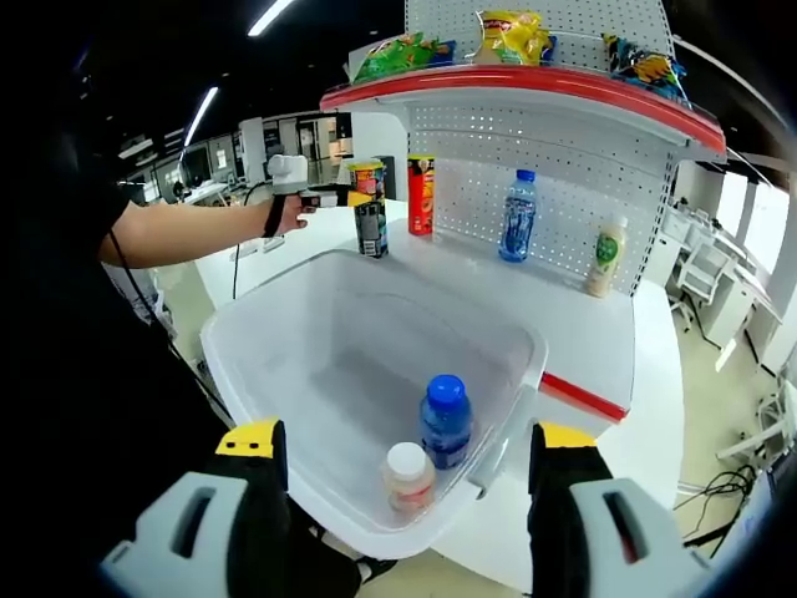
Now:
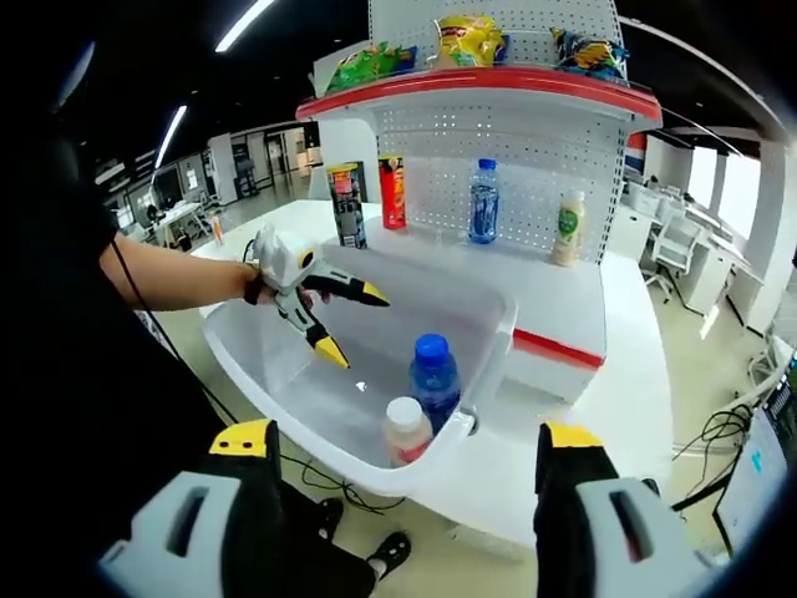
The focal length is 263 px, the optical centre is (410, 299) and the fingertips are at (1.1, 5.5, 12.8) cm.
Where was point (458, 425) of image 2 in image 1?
[465, 494]
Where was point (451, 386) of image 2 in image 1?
[462, 431]
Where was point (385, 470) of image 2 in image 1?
[379, 531]
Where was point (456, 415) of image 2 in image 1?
[463, 483]
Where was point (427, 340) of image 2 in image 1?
[443, 381]
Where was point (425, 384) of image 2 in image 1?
[433, 427]
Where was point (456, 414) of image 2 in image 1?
[464, 481]
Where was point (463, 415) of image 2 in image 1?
[471, 485]
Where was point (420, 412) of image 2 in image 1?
[424, 462]
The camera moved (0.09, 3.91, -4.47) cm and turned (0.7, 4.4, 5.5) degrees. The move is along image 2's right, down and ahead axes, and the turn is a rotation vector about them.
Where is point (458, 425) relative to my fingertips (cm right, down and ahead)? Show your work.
In image 1: (465, 494)
Lens distortion: too large to triangulate
Depth by eye ≈ 19.9 cm
Right of the camera ≈ 4.1 cm
Down from the camera ≈ 10.5 cm
From the fingertips = (right, down, depth) − fingertips = (4.1, 10.5, 19.9) − (1.1, 5.5, 12.8) = (3.0, 5.0, 7.1) cm
If I closed now, would that point be between the fingertips? no
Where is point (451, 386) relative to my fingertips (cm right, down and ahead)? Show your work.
In image 1: (462, 431)
Lens distortion: too large to triangulate
Depth by eye ≈ 32.4 cm
Right of the camera ≈ 5.3 cm
Down from the camera ≈ 11.2 cm
From the fingertips = (right, down, depth) − fingertips = (5.3, 11.2, 32.4) − (1.1, 5.5, 12.8) = (4.2, 5.7, 19.6) cm
If I closed now, would that point be between the fingertips? no
